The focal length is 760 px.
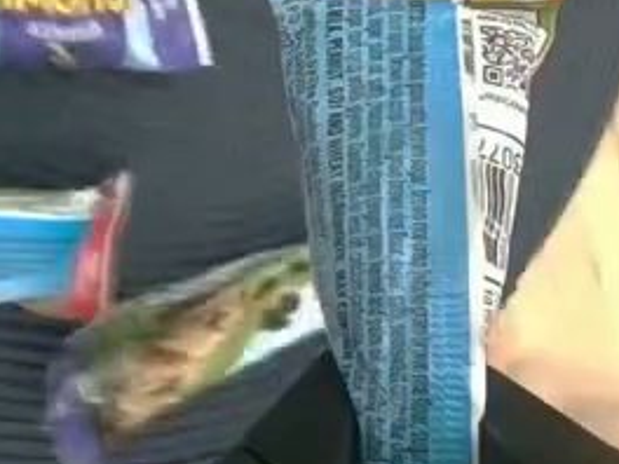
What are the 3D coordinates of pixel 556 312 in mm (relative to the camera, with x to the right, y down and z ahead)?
(94, 31, 286)

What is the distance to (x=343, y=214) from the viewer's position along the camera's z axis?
95 mm

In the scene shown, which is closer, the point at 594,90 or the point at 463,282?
the point at 463,282

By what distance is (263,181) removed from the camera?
22.3 centimetres

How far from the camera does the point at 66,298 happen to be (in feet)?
0.628

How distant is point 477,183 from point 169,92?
0.131 metres

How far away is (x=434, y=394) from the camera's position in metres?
0.085

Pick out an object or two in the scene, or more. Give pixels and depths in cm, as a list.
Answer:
- blue-and-white granola bar (392, 174): 9.3 cm

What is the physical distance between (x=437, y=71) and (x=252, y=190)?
0.130 meters

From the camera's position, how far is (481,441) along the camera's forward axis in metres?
0.080

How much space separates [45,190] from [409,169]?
0.131 m

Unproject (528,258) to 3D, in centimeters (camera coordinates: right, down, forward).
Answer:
(7.9, 1.0, 27.4)

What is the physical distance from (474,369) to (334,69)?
4.2 centimetres

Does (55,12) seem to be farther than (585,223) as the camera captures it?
No

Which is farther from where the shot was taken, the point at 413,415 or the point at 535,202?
the point at 535,202

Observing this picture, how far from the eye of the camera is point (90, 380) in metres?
0.194

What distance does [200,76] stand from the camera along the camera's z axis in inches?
8.29

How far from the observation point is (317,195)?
98mm
